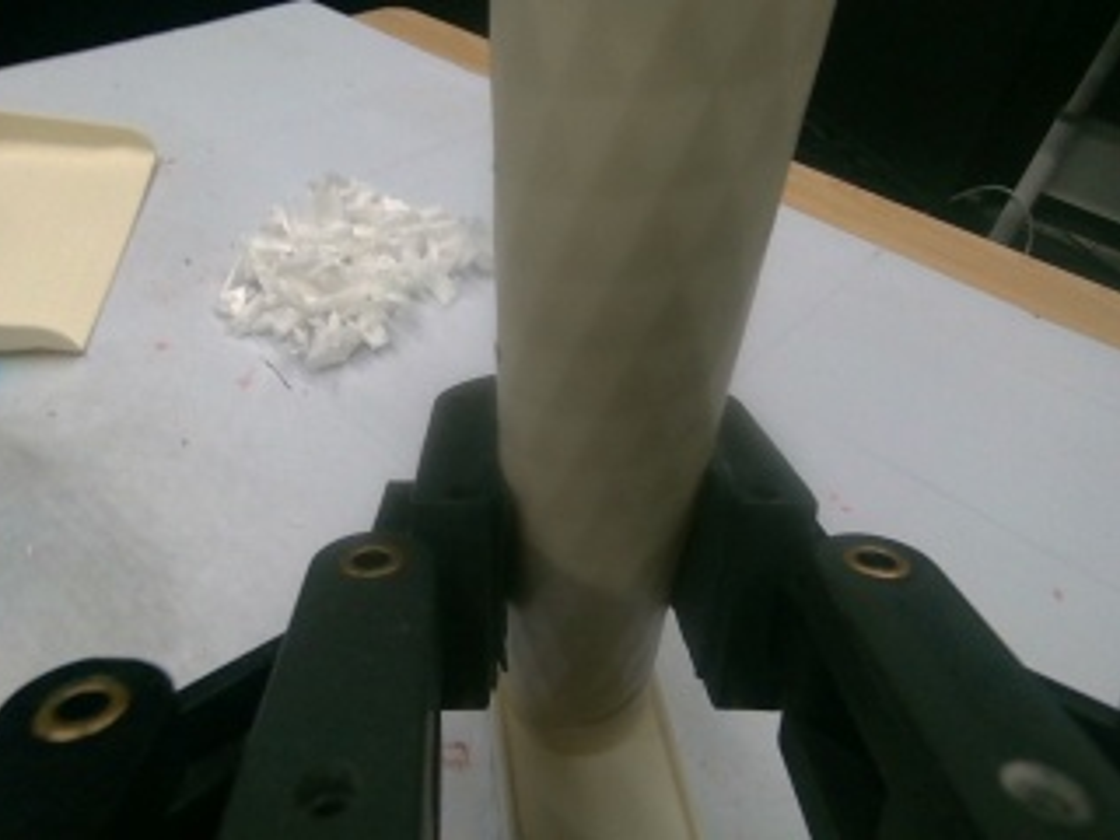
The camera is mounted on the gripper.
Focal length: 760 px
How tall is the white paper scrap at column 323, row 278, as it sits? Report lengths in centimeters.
As it sits, the white paper scrap at column 323, row 278 is 2.3 centimeters tall.
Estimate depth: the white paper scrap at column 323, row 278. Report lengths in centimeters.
From the viewpoint of this photo, the white paper scrap at column 323, row 278 is 31.6 centimeters away.
